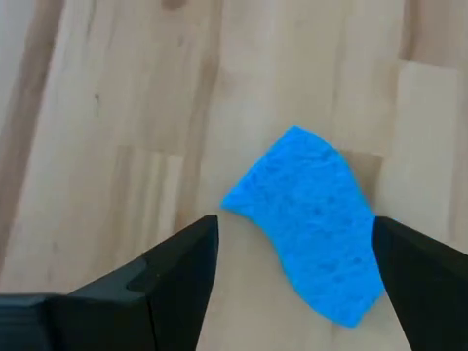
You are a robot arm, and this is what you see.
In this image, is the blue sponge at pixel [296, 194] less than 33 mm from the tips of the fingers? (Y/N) N
